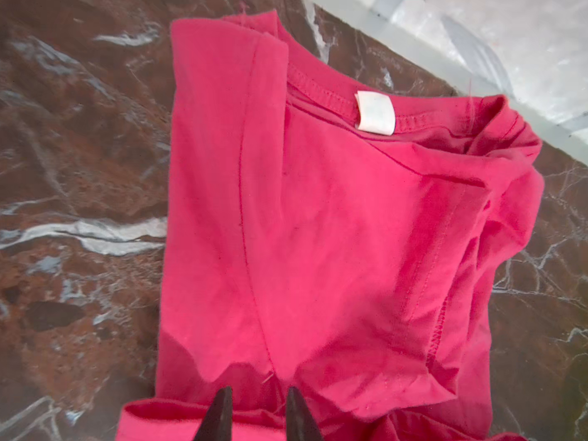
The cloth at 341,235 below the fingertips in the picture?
nope
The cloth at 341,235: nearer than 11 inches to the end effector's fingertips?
yep
